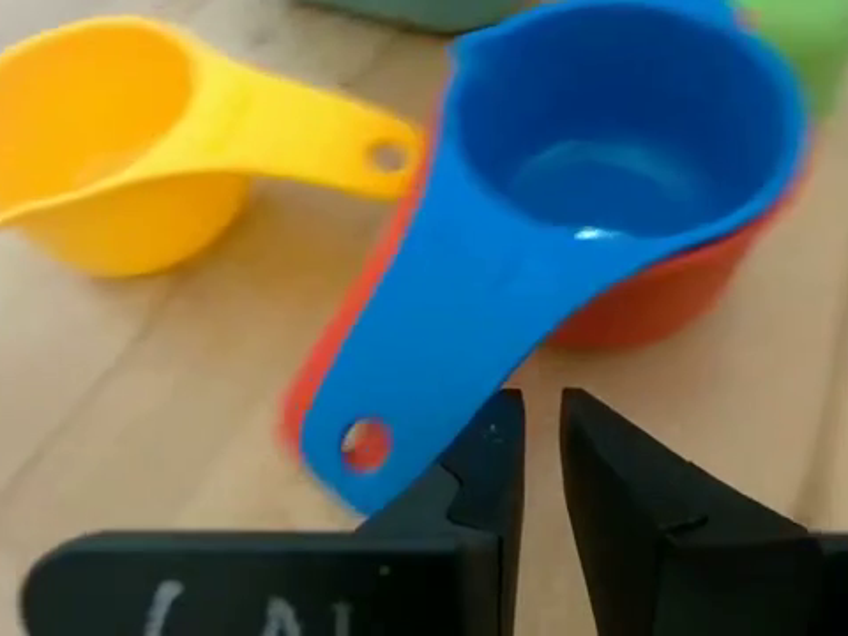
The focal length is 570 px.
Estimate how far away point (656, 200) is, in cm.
15.8
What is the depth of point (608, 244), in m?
0.107
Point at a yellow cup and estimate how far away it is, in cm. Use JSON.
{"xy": [106, 135], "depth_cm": 19.5}
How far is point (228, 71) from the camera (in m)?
0.163
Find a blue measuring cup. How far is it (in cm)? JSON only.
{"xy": [617, 149], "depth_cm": 16.2}
